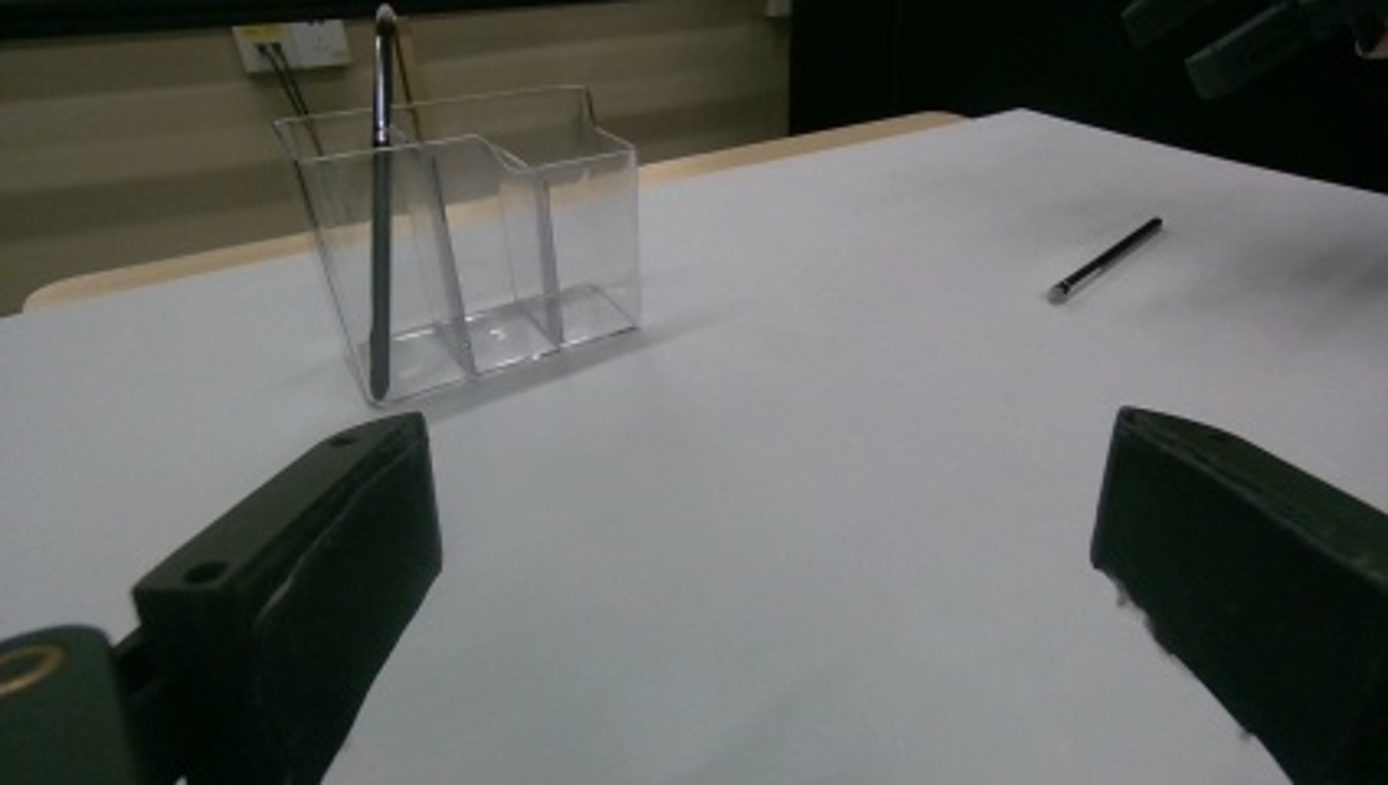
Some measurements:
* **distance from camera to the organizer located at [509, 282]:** 291 mm.
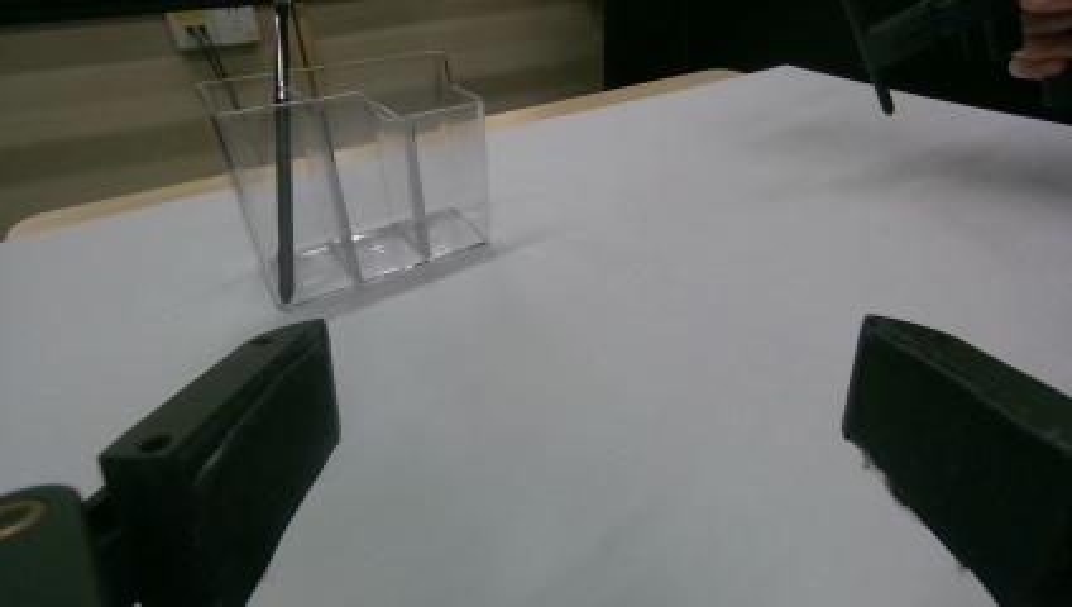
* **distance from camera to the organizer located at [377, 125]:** 261 mm.
